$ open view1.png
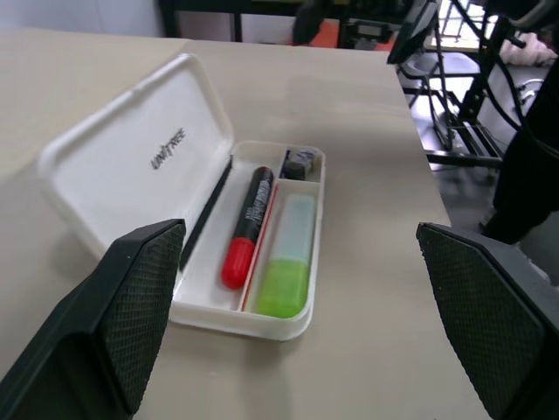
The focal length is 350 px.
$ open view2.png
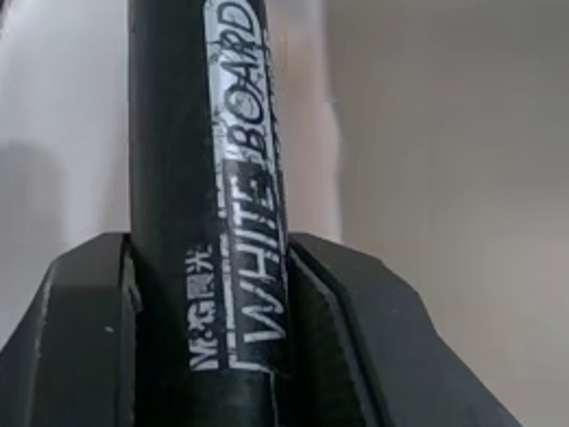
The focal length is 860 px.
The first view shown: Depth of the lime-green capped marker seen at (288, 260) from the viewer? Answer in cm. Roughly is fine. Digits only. 20
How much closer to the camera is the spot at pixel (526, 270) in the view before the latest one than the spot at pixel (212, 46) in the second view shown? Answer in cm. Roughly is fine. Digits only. 4
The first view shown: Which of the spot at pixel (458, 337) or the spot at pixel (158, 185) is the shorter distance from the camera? spot at pixel (458, 337)
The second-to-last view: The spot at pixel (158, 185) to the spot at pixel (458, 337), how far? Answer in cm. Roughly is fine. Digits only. 17
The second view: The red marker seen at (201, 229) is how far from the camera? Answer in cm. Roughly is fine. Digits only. 9
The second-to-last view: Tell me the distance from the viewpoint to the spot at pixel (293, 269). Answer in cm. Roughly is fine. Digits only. 19
